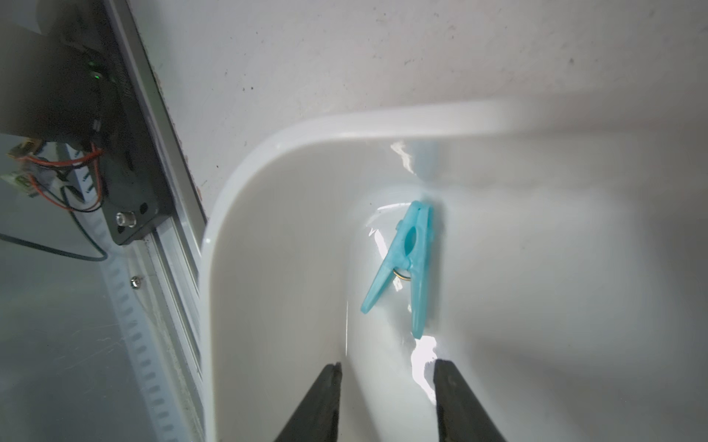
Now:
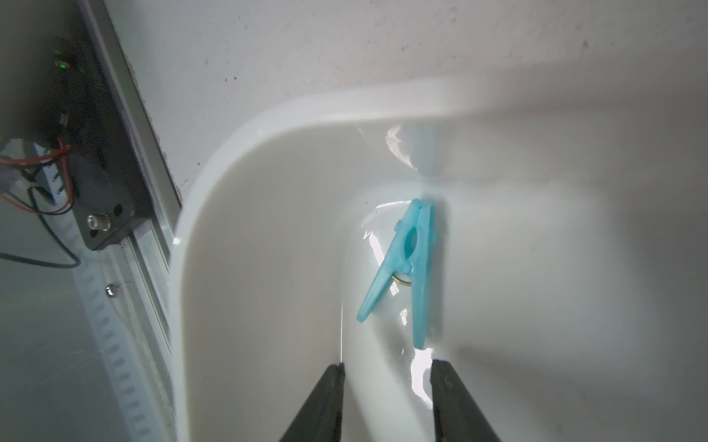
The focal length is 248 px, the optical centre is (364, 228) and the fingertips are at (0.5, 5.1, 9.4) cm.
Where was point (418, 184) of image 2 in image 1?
[417, 187]
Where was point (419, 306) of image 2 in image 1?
[418, 300]
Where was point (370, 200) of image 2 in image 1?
[374, 202]
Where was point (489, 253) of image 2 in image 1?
[484, 251]
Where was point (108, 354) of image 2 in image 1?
[132, 342]
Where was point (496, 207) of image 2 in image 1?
[491, 209]
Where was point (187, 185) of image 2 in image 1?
[208, 187]
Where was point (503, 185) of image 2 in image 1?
[500, 189]
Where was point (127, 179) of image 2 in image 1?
[152, 180]
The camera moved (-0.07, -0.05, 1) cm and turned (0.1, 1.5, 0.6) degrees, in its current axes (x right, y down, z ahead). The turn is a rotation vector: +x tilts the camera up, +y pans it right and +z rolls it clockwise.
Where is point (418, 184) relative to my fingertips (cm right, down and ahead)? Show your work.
In image 1: (417, 187)
Lens distortion: small
Without the rotation = (417, 187) rotated by (-0.1, -1.5, -0.6) degrees = (410, 187)
Disparity in x = 410 - 418 = -8 px, too small to triangulate
Estimated depth ~ 10.0 cm
Right of the camera ~ 2.2 cm
Down from the camera ~ -1.6 cm
Offset = (right, down, depth) - fingertips = (2.2, -1.6, 10.0) - (0.5, 5.1, 9.4) = (1.7, -6.7, 0.6) cm
Would closing now pinch that exact spot? no
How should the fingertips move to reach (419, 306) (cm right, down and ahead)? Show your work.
In image 1: (418, 300)
Lens distortion: small
Without the rotation = (418, 300) rotated by (-0.1, -1.5, -0.6) degrees = (412, 300)
Disparity in x = 412 - 419 = -7 px, too small to triangulate
Estimated depth ~ 10.2 cm
Right of the camera ~ 2.3 cm
Down from the camera ~ 3.0 cm
Offset = (right, down, depth) - fingertips = (2.3, 3.0, 10.2) - (0.5, 5.1, 9.4) = (1.8, -2.1, 0.8) cm
Would closing now pinch that exact spot? no
